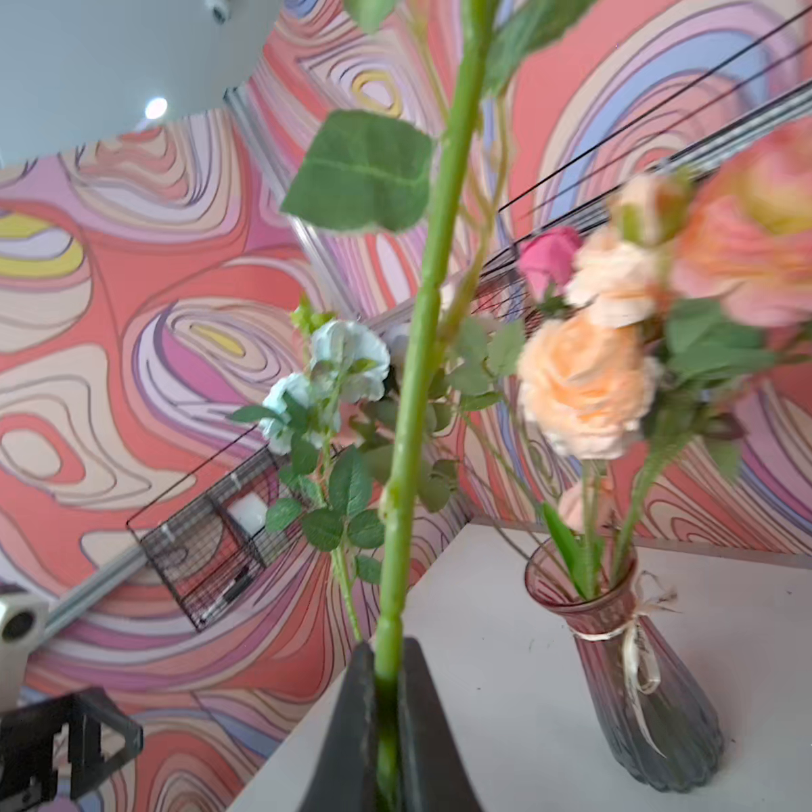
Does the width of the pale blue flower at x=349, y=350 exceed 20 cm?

No.

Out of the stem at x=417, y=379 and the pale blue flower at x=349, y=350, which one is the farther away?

The pale blue flower.

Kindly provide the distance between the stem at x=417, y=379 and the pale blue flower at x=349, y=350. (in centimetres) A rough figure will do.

~33 cm.

